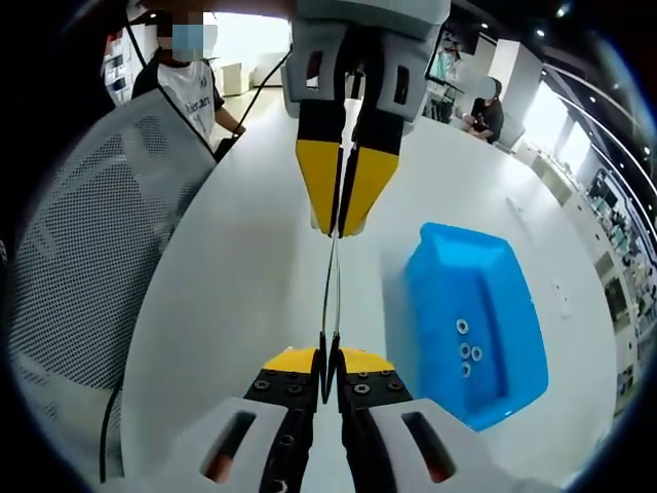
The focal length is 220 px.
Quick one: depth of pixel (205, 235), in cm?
20.0
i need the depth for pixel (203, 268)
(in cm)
17.7
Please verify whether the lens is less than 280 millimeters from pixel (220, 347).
yes
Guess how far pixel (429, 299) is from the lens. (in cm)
15.4
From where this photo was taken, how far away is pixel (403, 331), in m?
0.167
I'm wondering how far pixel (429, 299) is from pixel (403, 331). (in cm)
3.6
